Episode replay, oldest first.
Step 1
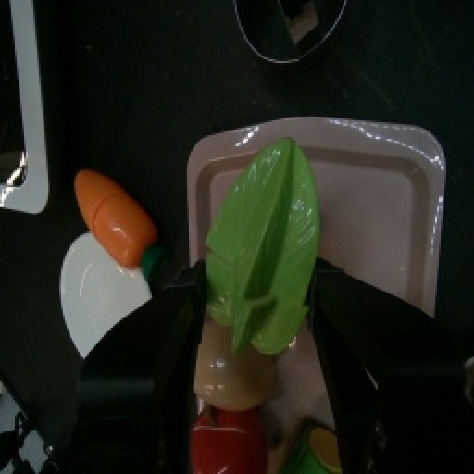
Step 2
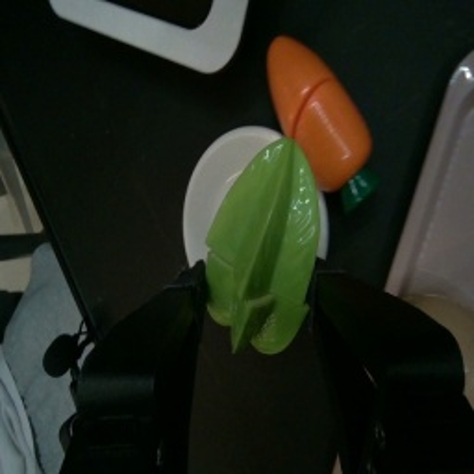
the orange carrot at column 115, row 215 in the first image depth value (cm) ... 20.6
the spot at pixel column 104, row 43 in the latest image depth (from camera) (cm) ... 29.5
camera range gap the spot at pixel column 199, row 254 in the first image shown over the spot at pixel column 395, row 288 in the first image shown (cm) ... 3.2
